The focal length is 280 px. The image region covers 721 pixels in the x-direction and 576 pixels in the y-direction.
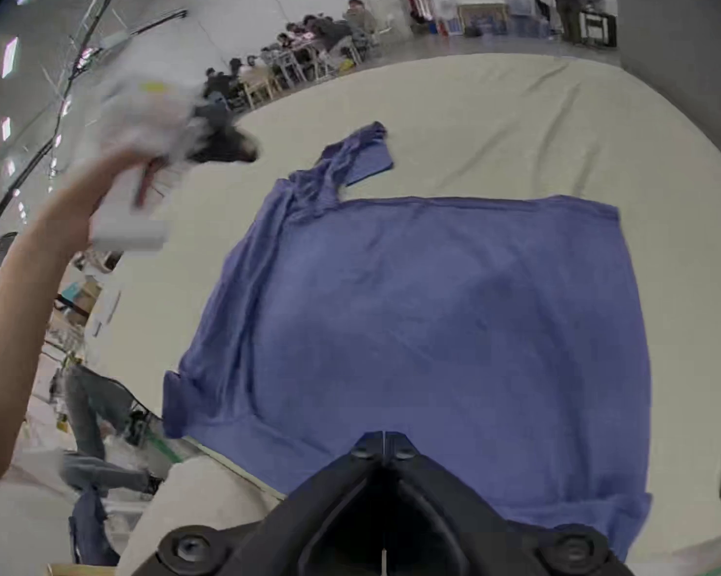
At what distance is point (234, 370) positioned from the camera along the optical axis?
0.309 metres

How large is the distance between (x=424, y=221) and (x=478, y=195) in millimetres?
84

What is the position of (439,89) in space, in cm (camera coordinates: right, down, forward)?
(19.7, -53.6, 60.5)

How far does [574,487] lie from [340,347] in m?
0.253

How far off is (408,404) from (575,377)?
5.92 inches

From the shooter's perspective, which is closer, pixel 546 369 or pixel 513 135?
pixel 546 369

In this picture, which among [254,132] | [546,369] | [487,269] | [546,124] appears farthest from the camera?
[254,132]

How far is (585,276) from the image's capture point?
0.221 metres

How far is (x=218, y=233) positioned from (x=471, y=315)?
532 mm

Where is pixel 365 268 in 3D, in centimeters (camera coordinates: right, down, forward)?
(0.6, -2.4, 32.8)

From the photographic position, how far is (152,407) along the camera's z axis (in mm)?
361

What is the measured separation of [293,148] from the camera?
66.8cm

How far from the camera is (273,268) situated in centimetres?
39.2

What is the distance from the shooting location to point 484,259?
0.905ft

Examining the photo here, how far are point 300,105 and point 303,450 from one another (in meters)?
1.200

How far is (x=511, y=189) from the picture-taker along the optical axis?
32.1cm

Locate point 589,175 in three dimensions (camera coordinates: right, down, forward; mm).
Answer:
(324, -174, 289)

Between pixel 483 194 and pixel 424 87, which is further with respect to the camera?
pixel 424 87

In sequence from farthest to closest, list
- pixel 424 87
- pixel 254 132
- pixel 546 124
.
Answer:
pixel 254 132, pixel 424 87, pixel 546 124

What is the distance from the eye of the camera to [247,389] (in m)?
0.290

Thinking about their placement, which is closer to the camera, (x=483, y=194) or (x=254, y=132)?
(x=483, y=194)

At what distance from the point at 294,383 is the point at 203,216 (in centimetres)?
59.3

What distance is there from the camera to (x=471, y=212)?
319mm
